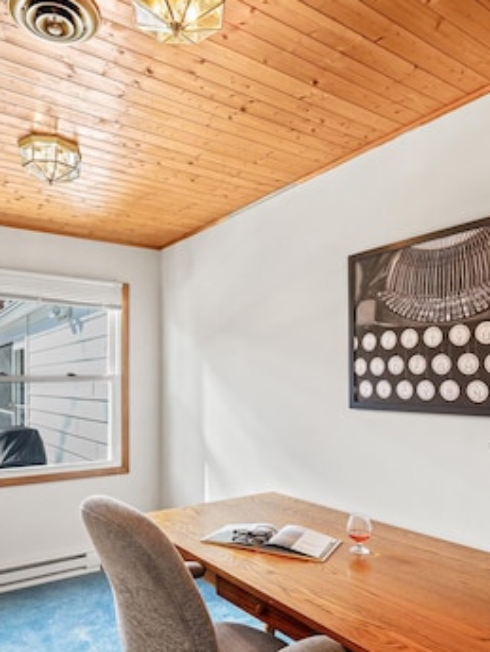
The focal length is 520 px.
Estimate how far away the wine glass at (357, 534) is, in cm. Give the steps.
Edge pixels: (360, 515), (356, 555)
Actual size ≈ 14.0 cm
Size in pixels = √((360 - 356)² + (555 - 515)²) = 40 px
Distance = focal length × actual size / size in pixels = 520 × 14.0 / 40 = 182.0 cm
